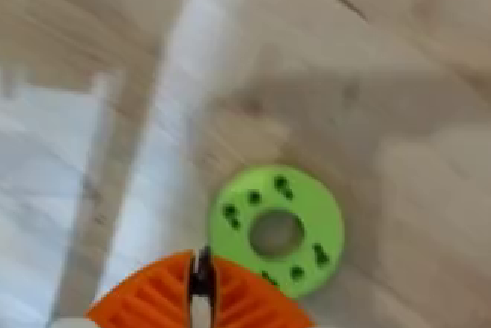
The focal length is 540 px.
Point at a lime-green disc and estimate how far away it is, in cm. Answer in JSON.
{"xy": [273, 188], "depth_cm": 35.4}
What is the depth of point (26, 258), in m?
0.404
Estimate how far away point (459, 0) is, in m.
0.327
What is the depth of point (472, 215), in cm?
36.2
